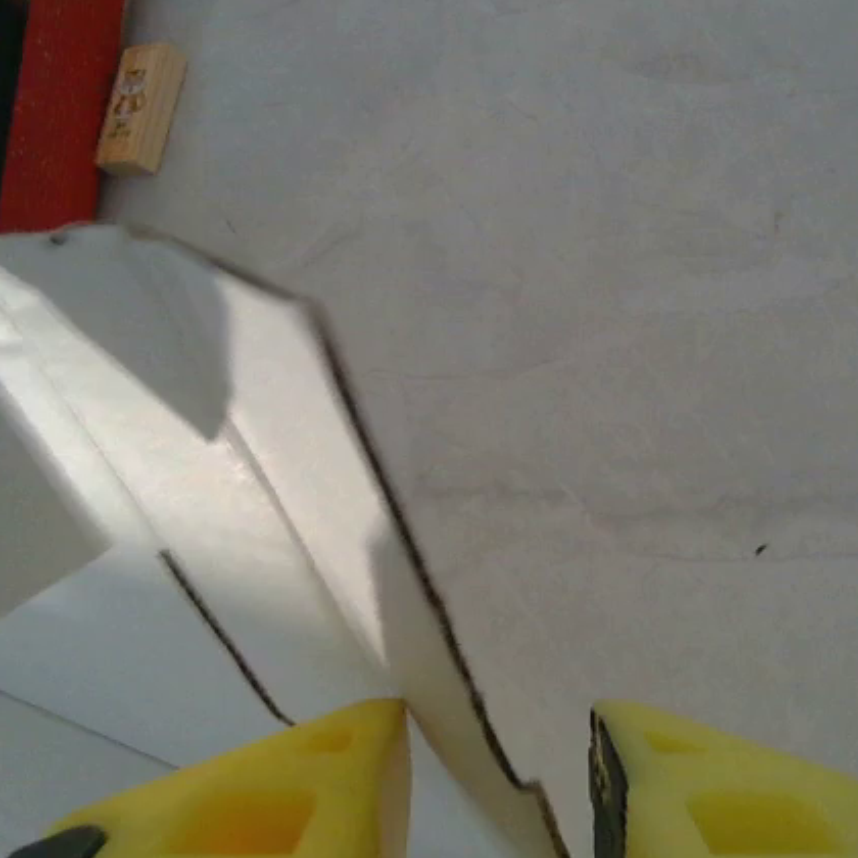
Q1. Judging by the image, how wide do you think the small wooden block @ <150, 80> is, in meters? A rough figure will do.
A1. 0.03

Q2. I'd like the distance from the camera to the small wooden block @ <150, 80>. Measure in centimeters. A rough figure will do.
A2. 37

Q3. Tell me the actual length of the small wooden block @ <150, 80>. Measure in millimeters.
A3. 64

